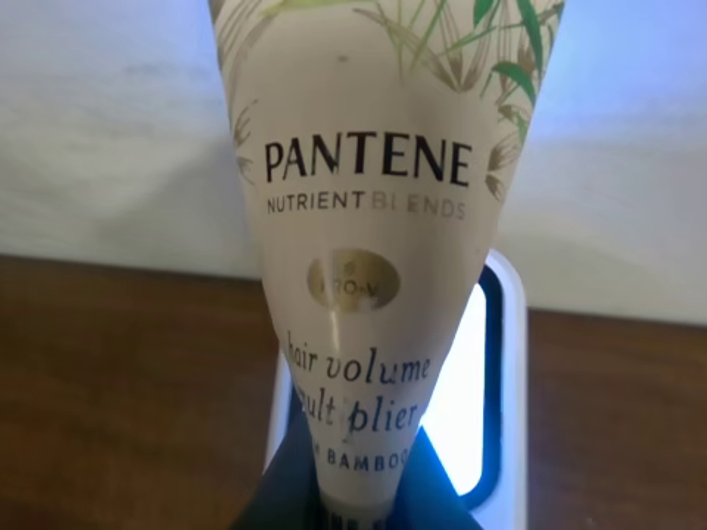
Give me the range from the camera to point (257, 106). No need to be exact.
~7 cm.
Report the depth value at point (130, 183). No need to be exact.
~27 cm.
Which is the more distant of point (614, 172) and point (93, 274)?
Point (93, 274).
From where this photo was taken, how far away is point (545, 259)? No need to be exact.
~23 cm.
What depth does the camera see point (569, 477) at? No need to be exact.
~21 cm.
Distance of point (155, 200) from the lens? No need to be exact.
~28 cm.
